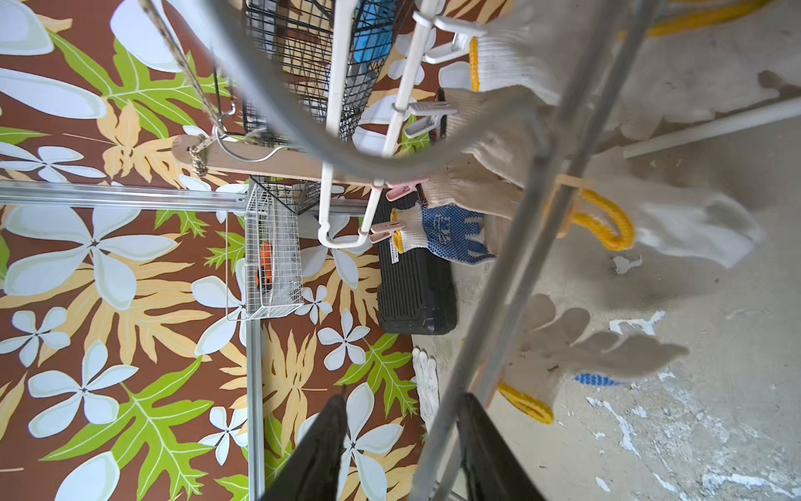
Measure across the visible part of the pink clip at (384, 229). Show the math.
Physical size: about 5.5 cm
Opposite edges: (370, 235), (403, 222)
Size in pixels = sqrt((403 - 370)^2 + (235 - 222)^2) = 35 px
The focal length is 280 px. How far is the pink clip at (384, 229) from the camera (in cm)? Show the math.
Depth = focal length * physical size / size in pixels = 280 * 5.5 / 35 = 44.0 cm
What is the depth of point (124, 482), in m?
0.52
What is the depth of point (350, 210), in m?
0.87
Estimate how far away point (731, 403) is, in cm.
26.6
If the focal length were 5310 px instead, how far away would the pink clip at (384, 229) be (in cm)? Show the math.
Depth = focal length * physical size / size in pixels = 5310 * 5.5 / 35 = 834.4 cm
